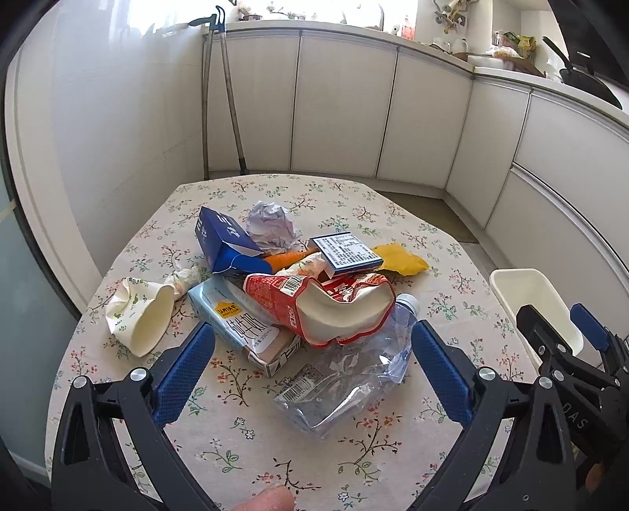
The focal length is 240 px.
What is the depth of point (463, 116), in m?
0.82
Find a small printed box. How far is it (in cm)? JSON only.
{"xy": [346, 254], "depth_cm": 25.7}
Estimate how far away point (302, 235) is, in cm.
36.1
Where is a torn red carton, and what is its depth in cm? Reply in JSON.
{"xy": [344, 309], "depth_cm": 17.4}
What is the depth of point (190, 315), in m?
0.24
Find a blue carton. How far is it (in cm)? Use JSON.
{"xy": [228, 247], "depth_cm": 22.8}
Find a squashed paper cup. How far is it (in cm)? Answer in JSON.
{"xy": [138, 313], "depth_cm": 18.9}
